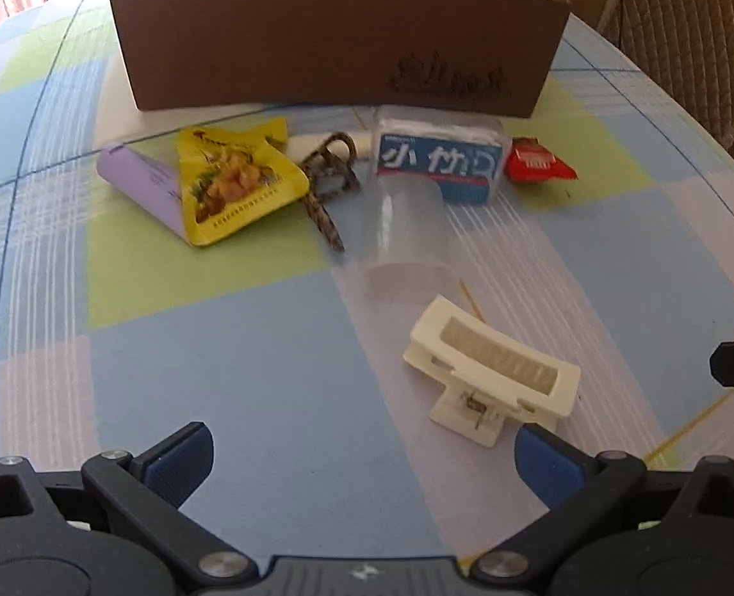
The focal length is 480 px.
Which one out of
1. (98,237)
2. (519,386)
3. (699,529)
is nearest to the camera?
(699,529)

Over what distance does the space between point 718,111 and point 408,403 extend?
0.871m

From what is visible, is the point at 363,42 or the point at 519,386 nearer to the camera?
the point at 519,386

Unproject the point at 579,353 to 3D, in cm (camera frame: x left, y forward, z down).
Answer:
(-12.9, 26.7, 3.2)

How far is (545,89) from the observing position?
420mm

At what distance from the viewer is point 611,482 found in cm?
8.0

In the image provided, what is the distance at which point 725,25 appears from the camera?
579mm

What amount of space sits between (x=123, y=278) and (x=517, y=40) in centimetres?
31.2

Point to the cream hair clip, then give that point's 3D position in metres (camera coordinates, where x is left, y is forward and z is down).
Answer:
[493, 374], at (-0.058, 0.211, 0.035)

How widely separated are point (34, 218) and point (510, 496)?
0.355 m

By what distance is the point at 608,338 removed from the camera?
275mm

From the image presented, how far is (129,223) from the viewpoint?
0.283 m

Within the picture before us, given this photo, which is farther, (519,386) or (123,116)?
(123,116)

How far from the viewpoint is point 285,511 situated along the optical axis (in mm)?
208

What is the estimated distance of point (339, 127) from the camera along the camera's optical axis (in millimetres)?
342

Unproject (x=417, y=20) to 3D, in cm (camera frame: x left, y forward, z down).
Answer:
(-3.4, 28.5, -19.0)

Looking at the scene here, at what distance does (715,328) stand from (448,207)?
0.222 metres

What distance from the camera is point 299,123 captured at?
1.127 feet
